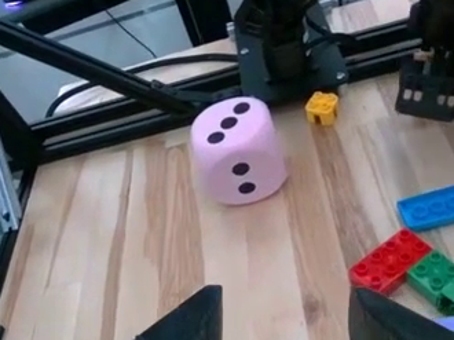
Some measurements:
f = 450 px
Q1. Along the direction of approach, how far does the pink die near (237, 150) lie ahead of the tips? Tell me briefly.
A1. Approx. 31.6 cm.

Q2. Along the direction of approach, how far does the green block near (435, 271) lie ahead of the tips? Tell me briefly.
A2. Approx. 22.4 cm.

Q3. Along the direction of approach, how far does the red block near (377, 273) lie ahead of the tips? Tell me briefly.
A3. Approx. 23.4 cm.

Q4. What's the lateral misalignment of the red block near (377, 273) relative to the jaws? Tell me briefly.
A4. Maybe 9.6 cm right.

Q5. how far is the pink die near (237, 150) off the gripper centerline, left or right? Tell me briefly.
A5. It's 2.0 cm left.

